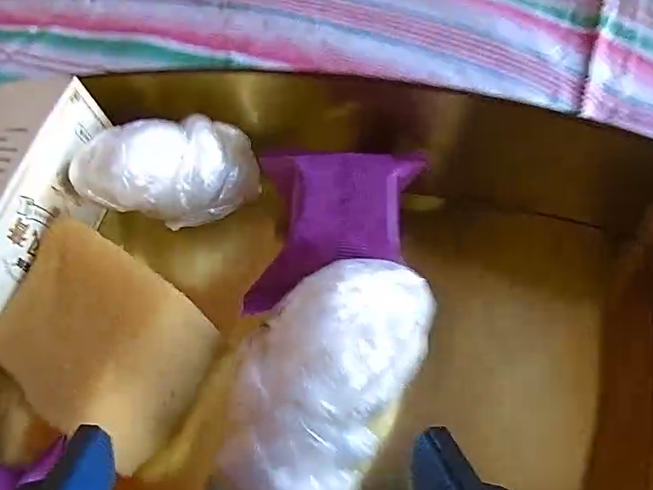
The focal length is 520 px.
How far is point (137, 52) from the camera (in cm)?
27.5
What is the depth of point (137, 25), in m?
0.289
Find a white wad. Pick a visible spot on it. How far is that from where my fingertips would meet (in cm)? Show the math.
Where the fingertips would meet: pixel (265, 437), depth ≈ 12.9 cm
White wad: pixel (333, 389), depth ≈ 11.8 cm
Forward = object depth − fingertip depth = 11.8 − 12.9 = -1.1 cm
Right of the fingertips ≈ 1.6 cm
Down from the fingertips ≈ -1.4 cm
Distance = √(forward² + right² + down²) = √((-1.1)² + 1.6² + (-1.4)²) = 2.4 cm
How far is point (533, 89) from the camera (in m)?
0.209
